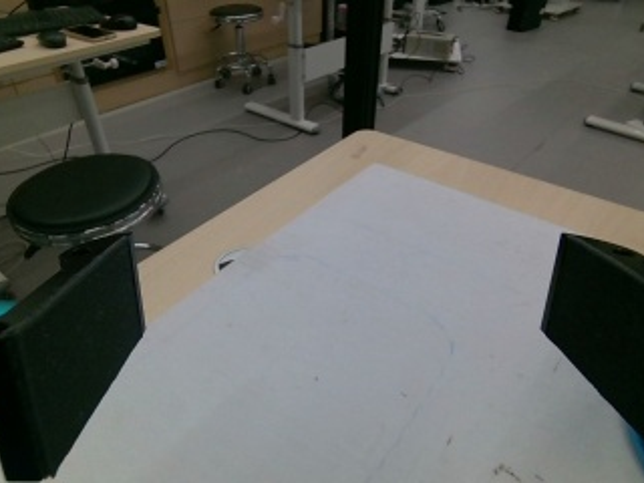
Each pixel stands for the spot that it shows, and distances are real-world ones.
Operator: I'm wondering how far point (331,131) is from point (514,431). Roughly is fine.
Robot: Around 215 centimeters, point to point.
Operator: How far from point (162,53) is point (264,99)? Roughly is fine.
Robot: About 68 centimeters.
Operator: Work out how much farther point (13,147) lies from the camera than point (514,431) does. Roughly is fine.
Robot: Point (13,147) sits 187 centimeters further back.
